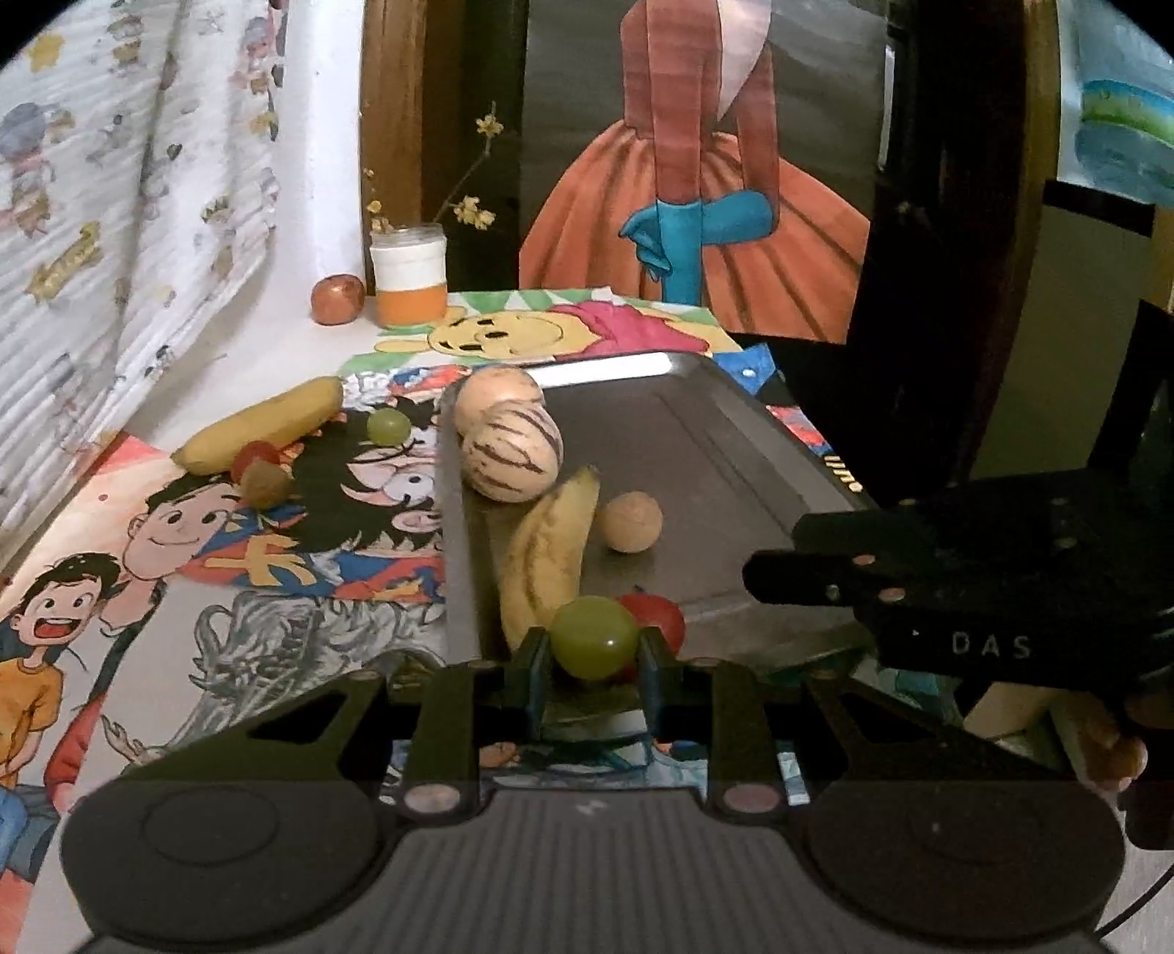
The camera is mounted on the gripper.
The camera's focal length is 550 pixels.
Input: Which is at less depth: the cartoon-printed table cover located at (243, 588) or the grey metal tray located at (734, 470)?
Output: The nearer one is the cartoon-printed table cover.
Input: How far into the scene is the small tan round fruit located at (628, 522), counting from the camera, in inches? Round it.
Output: The depth is 9 inches.
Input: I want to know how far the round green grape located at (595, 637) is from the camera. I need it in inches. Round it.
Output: 6 inches, roughly.
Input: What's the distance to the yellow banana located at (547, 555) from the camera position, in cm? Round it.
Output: It's about 21 centimeters away.
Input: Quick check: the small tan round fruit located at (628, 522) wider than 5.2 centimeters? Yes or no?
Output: No
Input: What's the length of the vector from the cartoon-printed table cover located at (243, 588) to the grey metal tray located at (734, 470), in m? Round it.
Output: It comes to 0.26 meters.
